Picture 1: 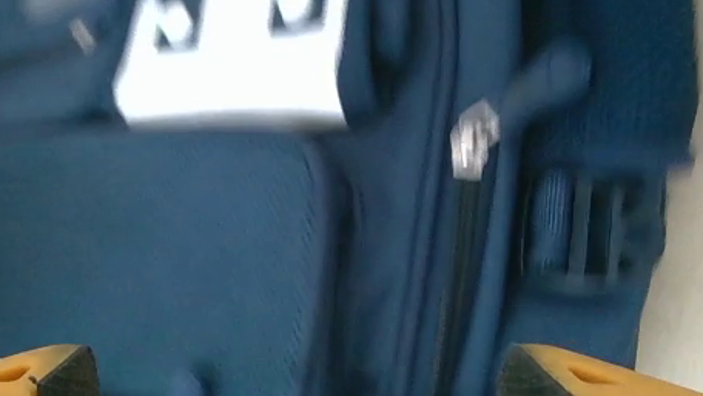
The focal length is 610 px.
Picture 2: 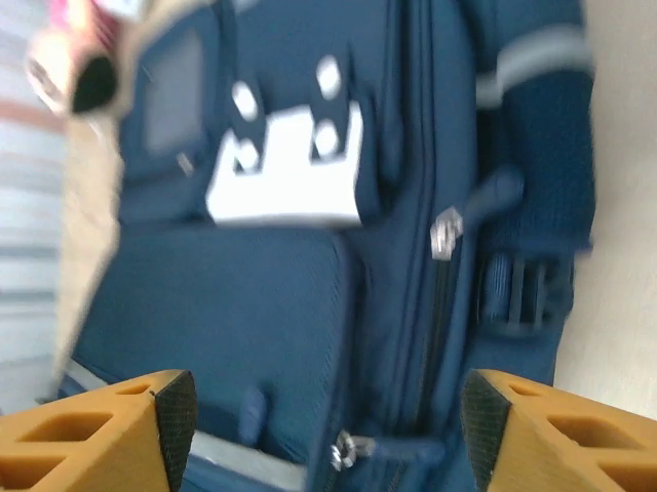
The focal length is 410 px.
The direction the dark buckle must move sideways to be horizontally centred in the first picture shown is left.
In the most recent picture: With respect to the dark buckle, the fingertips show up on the left side of the frame.
